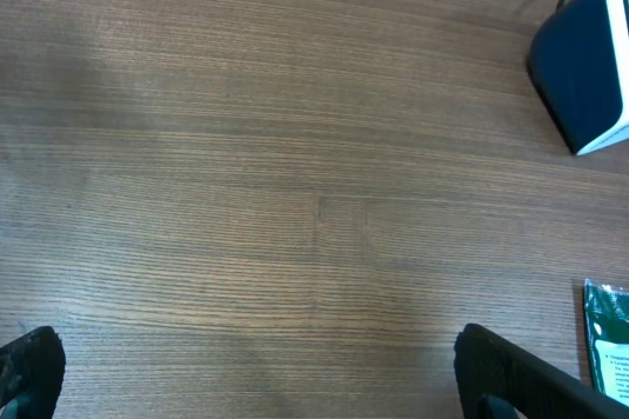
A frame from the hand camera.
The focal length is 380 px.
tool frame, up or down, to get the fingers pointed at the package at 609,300 down
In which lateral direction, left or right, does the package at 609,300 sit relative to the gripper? right
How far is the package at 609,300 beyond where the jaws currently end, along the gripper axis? 0.165 meters
